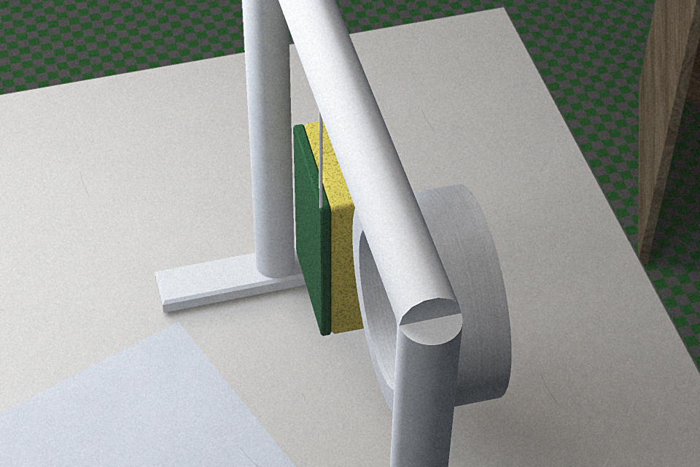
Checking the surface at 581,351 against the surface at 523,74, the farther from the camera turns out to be the surface at 523,74.
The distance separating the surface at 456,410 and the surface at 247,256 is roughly 181 millimetres.
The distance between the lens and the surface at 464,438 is 974 millimetres.
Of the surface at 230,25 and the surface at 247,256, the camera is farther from the surface at 230,25.
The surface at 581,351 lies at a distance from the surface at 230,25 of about 1740 millimetres.
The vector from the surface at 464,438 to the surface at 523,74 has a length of 344 millimetres.
